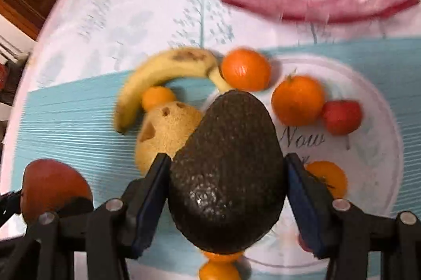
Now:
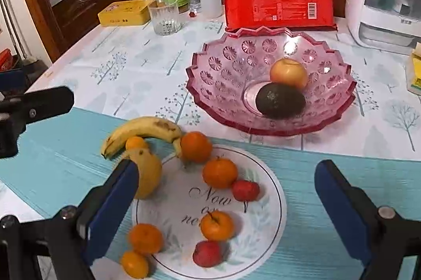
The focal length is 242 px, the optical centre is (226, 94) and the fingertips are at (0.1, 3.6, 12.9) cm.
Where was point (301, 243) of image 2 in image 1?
out of view
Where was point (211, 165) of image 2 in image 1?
[282, 91]
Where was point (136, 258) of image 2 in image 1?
[219, 270]
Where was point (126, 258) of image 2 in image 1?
[205, 272]
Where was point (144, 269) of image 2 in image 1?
out of view
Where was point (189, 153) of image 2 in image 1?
[239, 83]
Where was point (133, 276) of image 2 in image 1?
out of view
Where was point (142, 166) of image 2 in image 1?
[175, 132]
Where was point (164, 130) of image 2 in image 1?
[189, 63]
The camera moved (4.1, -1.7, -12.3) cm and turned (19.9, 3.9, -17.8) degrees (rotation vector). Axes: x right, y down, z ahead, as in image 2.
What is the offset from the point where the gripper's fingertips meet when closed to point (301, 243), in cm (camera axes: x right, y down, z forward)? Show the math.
In image 1: out of view, so can't triangulate
Depth by eye ≈ 24.4 cm
Right of the camera ≈ 9.1 cm
Down from the camera ≈ 18.2 cm
From the fingertips = (right, down, depth) - fingertips = (9.1, 18.2, 24.4) - (0.1, 3.6, 12.9) = (9.0, 14.6, 11.5) cm
If I closed now, would that point be between the fingertips? no
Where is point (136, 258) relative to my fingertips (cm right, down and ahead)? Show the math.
In image 1: (219, 270)
Lens distortion: significant, but it mostly cancels in the depth
Corrected for the turn = (219, 270) rotated by (-19.9, -3.9, 17.8) degrees = (101, 434)
Parallax in y = 434 - 258 = 176 px
Pixels from centre = 434 - 94 = 340 px
Depth = (focal length × move down - pixels from centre × move ahead) / parallax = (242 × (-1.7) - 340 × (-12.3)) / 176 = (-411.4 - (-4182)) / 176 = 3770.6 / 176 = 21.4 cm
Right of the camera ≈ -10.2 cm
Down from the camera ≈ 18.7 cm
From the fingertips = (right, down, depth) - fingertips = (-10.2, 18.7, 21.4) - (0.1, 3.6, 12.9) = (-10.3, 15.1, 8.5) cm
If I closed now, would that point be between the fingertips? no
